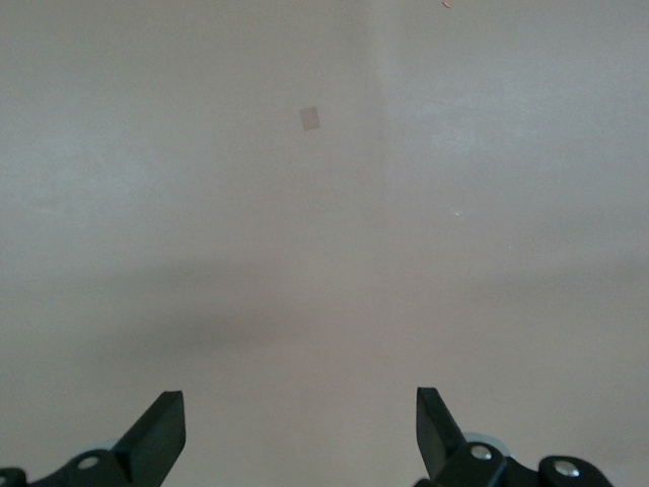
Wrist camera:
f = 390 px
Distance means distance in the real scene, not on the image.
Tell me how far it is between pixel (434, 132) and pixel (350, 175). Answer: 12.9 cm
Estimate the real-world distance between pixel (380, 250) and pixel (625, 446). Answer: 50.0 cm
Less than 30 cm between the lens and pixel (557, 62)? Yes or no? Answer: no
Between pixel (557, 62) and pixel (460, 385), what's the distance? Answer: 47.5 cm
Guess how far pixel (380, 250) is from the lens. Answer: 56.4 cm
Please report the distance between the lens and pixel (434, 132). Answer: 53.7 cm
